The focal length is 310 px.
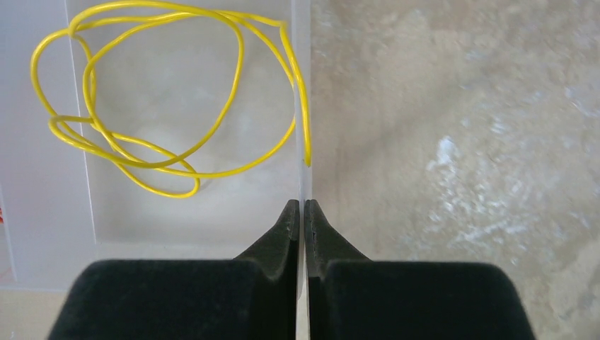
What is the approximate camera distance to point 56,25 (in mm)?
187

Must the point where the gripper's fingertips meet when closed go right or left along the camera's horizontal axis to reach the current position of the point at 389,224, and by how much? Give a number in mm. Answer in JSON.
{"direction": "right", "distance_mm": 51}

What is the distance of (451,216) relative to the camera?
6.99 inches

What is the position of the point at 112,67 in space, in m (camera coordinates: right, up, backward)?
(-0.119, 0.066, -0.188)

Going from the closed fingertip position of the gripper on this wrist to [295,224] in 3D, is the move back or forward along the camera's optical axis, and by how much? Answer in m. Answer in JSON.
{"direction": "back", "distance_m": 0.039}

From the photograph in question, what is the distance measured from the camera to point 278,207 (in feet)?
0.623

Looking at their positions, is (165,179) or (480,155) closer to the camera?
(480,155)

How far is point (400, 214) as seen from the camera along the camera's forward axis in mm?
181

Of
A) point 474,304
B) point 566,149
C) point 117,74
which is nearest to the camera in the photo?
point 474,304

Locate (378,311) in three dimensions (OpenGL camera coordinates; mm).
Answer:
(7, -14, -31)

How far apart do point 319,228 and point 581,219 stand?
16.2cm

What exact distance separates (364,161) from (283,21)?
9.1cm

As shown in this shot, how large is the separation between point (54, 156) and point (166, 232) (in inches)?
3.57

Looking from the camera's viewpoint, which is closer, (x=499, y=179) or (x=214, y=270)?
(x=214, y=270)

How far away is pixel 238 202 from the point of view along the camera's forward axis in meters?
0.193

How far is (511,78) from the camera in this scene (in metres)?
0.161

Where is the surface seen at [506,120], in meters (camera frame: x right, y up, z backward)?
(0.109, 0.029, -0.165)

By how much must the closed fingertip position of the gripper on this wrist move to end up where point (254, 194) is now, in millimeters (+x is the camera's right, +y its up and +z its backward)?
(-30, 3, -41)

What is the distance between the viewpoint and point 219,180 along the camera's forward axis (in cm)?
19.2

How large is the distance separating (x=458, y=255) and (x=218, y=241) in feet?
0.486

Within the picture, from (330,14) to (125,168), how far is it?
0.517 feet

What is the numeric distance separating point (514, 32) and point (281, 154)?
14.0 cm

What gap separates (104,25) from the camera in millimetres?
184

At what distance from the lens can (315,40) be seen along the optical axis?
170 millimetres

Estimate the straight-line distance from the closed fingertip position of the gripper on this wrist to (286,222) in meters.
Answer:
0.039

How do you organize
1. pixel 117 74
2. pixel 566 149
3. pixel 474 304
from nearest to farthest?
pixel 474 304 < pixel 566 149 < pixel 117 74
